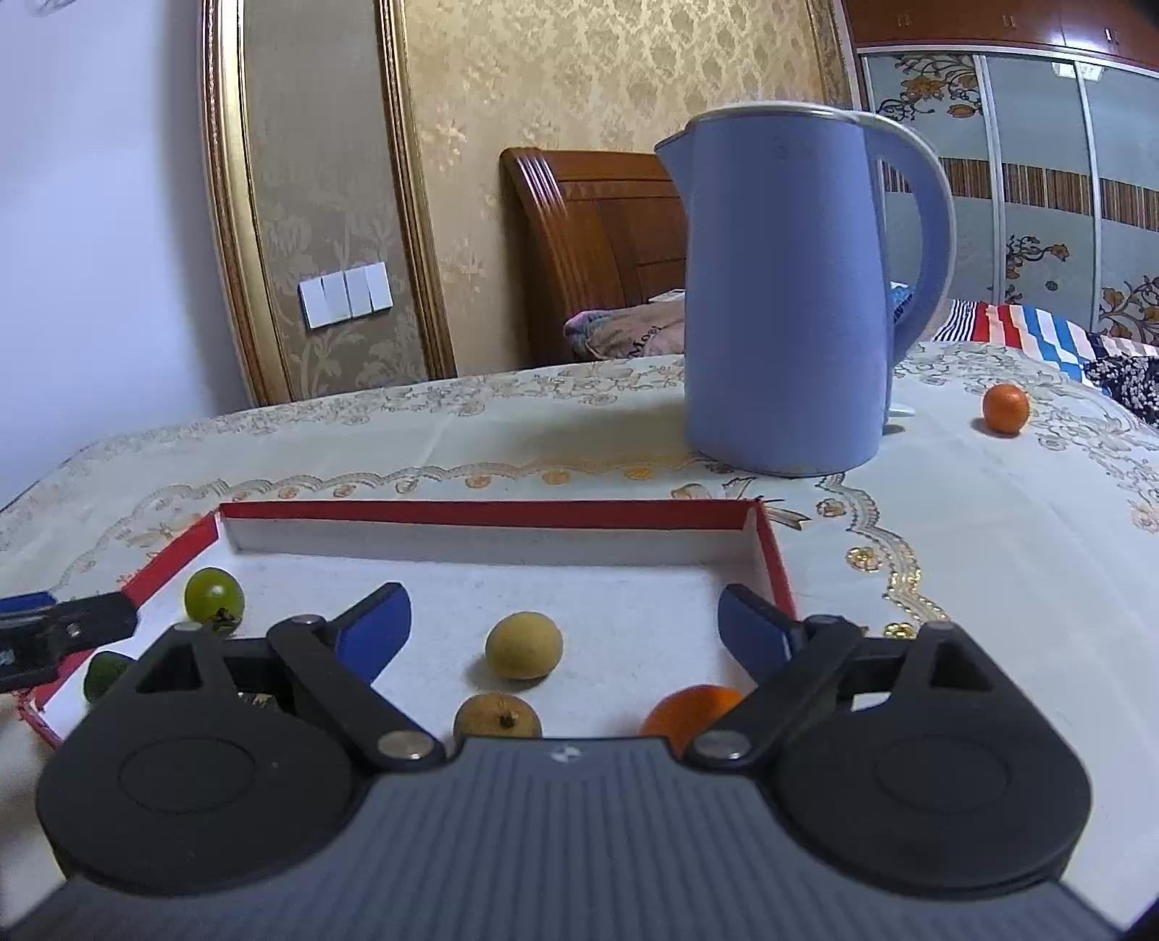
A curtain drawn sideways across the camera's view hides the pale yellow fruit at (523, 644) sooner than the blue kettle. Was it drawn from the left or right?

left

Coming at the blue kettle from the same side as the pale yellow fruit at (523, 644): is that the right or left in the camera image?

left

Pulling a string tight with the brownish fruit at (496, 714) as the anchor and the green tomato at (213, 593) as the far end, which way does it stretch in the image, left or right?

left

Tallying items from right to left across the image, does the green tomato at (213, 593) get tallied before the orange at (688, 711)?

no

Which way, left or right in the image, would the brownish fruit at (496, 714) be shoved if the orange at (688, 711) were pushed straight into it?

left

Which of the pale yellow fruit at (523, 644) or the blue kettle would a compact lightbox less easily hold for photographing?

the blue kettle

